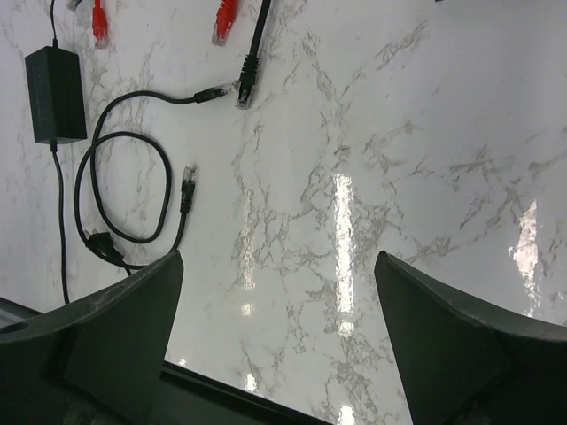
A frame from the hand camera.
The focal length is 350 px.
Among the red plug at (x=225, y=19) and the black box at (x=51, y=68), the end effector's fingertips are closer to the red plug.
